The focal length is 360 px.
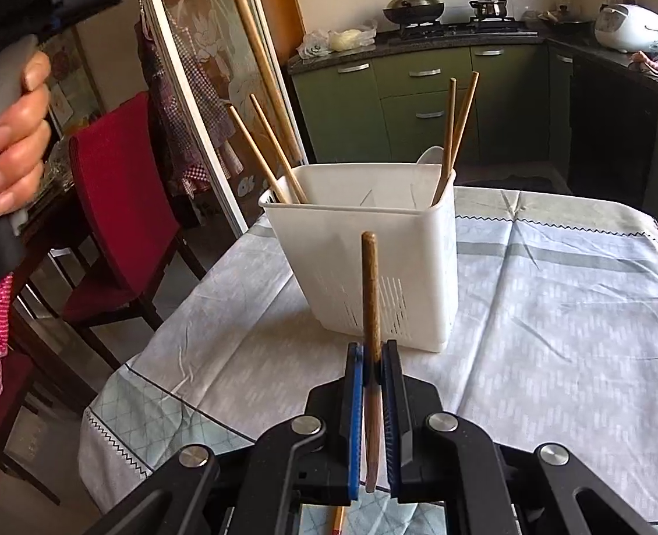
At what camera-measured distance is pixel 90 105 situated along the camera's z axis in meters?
2.322

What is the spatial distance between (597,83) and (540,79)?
52.2 cm

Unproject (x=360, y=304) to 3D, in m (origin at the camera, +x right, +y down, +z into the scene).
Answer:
(0.026, 0.031, 0.301)

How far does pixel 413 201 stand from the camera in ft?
0.869

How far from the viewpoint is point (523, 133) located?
155.9 cm

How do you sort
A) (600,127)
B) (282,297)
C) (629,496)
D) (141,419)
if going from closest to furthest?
(629,496)
(141,419)
(282,297)
(600,127)

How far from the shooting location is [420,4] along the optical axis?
1.365m

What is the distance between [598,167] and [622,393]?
4.168ft

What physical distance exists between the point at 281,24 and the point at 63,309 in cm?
168.9

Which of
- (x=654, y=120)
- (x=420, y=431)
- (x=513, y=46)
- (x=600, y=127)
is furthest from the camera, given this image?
(x=513, y=46)

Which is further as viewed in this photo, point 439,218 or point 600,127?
point 600,127

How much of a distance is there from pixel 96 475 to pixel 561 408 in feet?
1.526

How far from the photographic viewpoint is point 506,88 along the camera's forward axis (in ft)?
4.664

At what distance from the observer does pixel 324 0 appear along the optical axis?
170.1 cm

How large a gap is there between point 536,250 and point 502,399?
0.193 meters

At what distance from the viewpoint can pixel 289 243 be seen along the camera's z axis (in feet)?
0.943

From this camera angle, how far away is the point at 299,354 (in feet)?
1.153

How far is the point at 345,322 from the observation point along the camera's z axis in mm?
335

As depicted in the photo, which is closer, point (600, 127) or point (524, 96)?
point (600, 127)

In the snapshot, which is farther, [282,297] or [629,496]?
[282,297]

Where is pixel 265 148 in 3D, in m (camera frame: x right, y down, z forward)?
(-0.256, -0.469, 1.355)

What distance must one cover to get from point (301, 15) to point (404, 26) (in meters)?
0.664

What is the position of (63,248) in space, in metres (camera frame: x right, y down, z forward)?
(-1.700, -0.119, 1.826)
